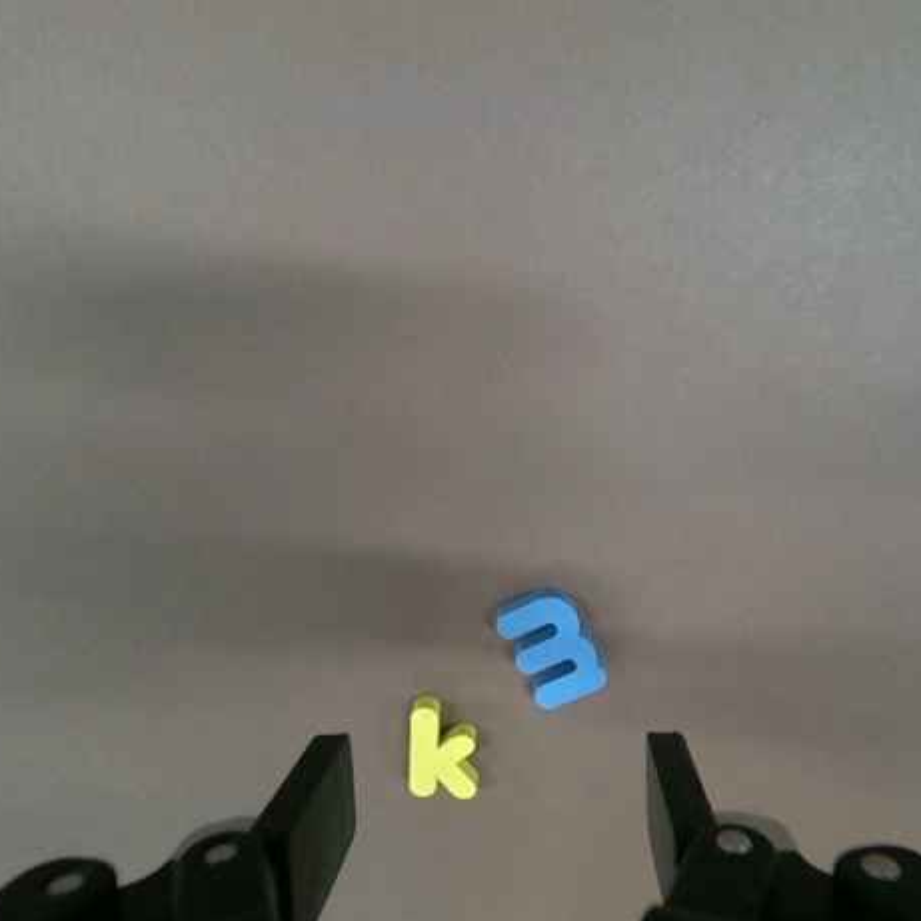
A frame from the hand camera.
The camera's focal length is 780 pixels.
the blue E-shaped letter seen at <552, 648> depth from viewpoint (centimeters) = 24.1
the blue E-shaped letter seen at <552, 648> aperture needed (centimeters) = 2.5
